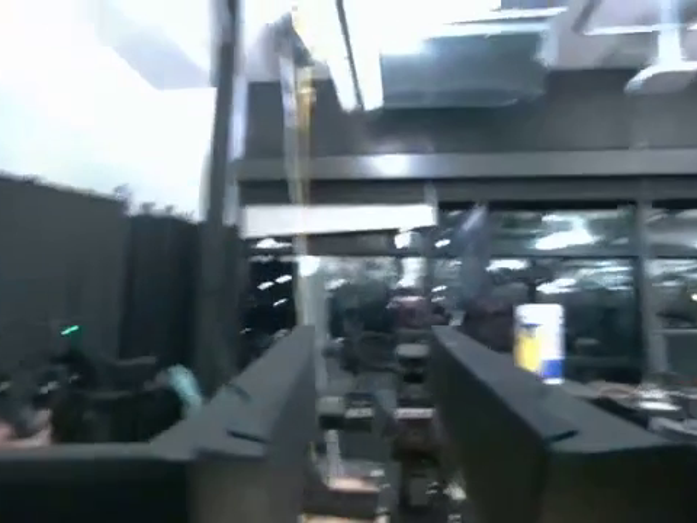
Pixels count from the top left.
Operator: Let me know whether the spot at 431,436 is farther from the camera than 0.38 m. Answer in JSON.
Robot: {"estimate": true}
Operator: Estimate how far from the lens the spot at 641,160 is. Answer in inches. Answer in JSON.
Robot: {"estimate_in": 126.7}
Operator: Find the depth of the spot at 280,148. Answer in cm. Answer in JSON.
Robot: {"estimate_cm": 326.0}
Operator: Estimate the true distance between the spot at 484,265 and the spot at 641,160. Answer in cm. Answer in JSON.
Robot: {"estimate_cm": 128.8}
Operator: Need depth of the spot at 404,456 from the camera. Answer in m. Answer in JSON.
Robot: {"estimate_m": 0.759}
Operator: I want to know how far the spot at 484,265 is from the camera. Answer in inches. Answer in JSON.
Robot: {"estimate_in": 123.8}
